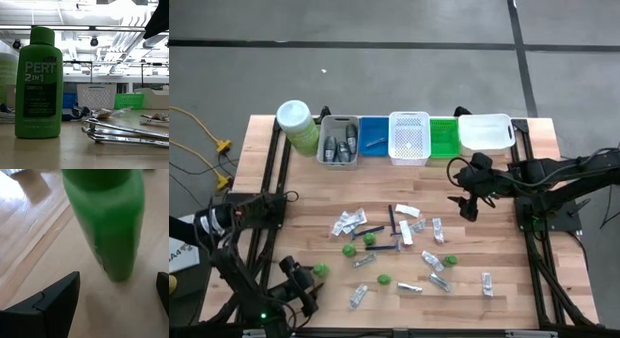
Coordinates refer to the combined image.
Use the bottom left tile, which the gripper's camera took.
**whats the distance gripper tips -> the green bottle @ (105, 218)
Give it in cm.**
6.7 cm.

